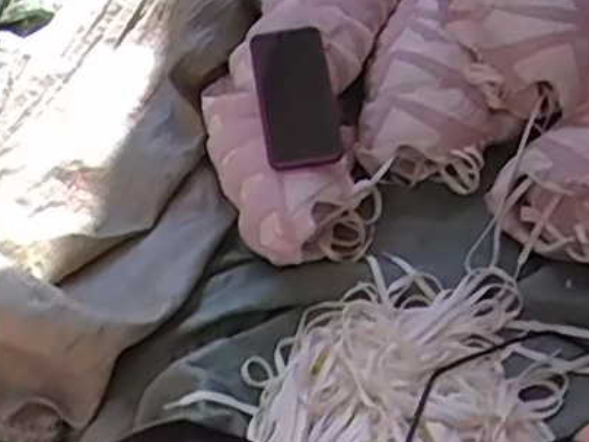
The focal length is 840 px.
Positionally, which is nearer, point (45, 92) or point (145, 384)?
point (145, 384)

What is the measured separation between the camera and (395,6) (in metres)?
1.093

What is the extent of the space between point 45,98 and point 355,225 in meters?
0.413

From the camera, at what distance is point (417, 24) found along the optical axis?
3.380 ft

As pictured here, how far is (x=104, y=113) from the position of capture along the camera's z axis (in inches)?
40.38

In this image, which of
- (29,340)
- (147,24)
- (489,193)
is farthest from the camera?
(147,24)

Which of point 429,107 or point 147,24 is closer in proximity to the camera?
point 429,107

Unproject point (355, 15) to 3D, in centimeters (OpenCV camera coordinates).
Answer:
(7.3, -24.7, 100.2)

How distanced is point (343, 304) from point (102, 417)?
0.274 meters

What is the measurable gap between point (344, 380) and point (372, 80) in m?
0.371

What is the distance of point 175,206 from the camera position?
97.7cm

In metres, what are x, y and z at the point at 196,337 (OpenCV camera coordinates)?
(-0.103, 0.121, 0.883)

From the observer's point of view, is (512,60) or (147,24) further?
(147,24)

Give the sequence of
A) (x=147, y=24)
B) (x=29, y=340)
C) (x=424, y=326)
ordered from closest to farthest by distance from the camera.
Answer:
(x=29, y=340)
(x=424, y=326)
(x=147, y=24)

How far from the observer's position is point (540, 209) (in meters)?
0.927

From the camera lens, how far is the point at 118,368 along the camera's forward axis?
2.687ft

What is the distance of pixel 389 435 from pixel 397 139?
357 mm

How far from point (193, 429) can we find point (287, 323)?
491mm

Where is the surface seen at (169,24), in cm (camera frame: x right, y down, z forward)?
(-15.7, -24.8, 104.9)

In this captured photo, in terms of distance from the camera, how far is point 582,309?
89.3cm

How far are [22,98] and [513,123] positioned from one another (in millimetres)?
600

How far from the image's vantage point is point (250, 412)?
823 mm

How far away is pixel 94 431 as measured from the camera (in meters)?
0.834
